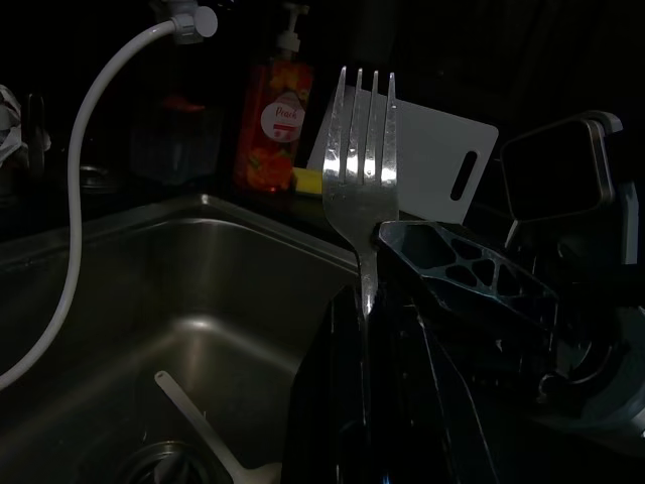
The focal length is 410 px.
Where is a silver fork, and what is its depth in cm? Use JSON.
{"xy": [359, 187], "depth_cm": 12.6}
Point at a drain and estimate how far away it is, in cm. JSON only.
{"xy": [137, 468], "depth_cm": 41.9}
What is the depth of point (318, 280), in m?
0.562
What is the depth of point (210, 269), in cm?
59.2
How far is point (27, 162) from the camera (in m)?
0.360
